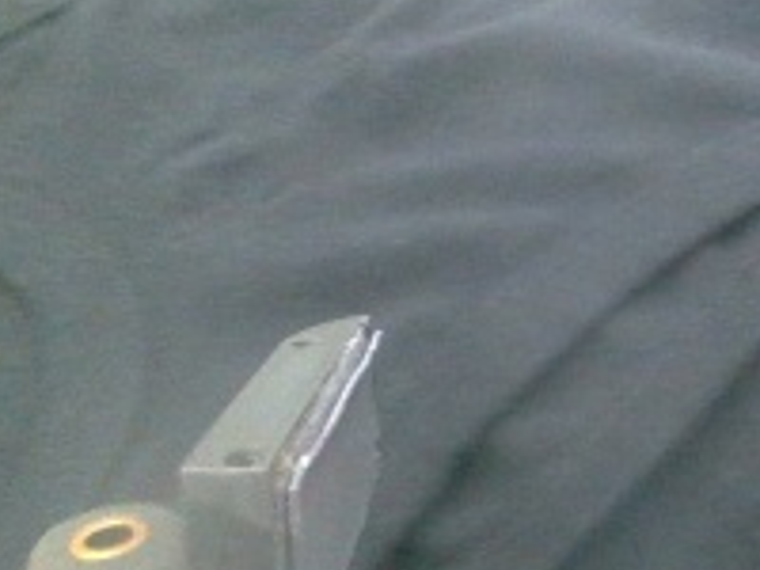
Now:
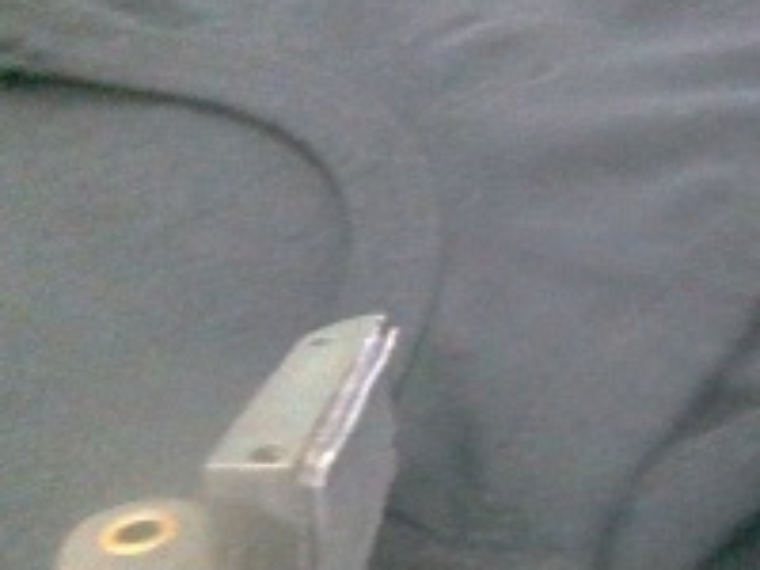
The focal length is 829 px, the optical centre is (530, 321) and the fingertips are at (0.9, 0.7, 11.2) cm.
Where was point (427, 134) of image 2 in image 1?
[151, 271]
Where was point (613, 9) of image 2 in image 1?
[355, 120]
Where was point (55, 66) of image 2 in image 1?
out of view
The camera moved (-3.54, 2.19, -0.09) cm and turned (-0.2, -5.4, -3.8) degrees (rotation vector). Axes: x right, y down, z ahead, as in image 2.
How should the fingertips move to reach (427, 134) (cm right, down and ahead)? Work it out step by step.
In image 1: (151, 271)
Lens distortion: small
With the camera's turn undone = (151, 271) rotated by (0.2, 5.4, 3.8) degrees = (246, 248)
Shift in x = 246 - 427 = -181 px
Pixels from centre = 246 - 530 = -284 px
Depth = (focal length · move right - pixels from centre · move ahead) / shift = (829 · (-3.54) - (-284) · (-0.09)) / (-181) = (-2934.66 - 25.56) / (-181) = -2960.22 / (-181) = 16.4 cm
Right of the camera = (x - centre x) · depth / focal length = (427 - 530) · 16.4 / 829 = -2.0 cm
Down from the camera = (y - centre y) · depth / focal length = (134 - 321) · 16.4 / 829 = -3.7 cm
Offset = (right, down, depth) - fingertips = (-2.0, -3.7, 16.4) - (0.9, 0.7, 11.2) = (-2.9, -4.4, 5.2) cm
Between the fingers? no
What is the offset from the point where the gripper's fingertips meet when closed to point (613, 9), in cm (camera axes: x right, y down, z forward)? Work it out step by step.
In image 1: (355, 120)
Lens distortion: small
With the camera's turn undone = (355, 120) rotated by (0.2, 5.4, 3.8) degrees = (449, 111)
Shift in x = 449 - 613 = -164 px
Pixels from centre = 449 - 530 = -81 px
Depth = (focal length · move right - pixels from centre · move ahead) / shift = (829 · (-3.54) - (-81) · (-0.09)) / (-164) = (-2934.66 - 7.29) / (-164) = -2941.95 / (-164) = 17.9 cm
Right of the camera = (x - centre x) · depth / focal length = (613 - 530) · 17.9 / 829 = 1.8 cm
Down from the camera = (y - centre y) · depth / focal length = (9 - 321) · 17.9 / 829 = -6.7 cm
Offset = (right, down, depth) - fingertips = (1.8, -6.7, 17.9) - (0.9, 0.7, 11.2) = (0.9, -7.4, 6.7) cm
Between the fingers? no
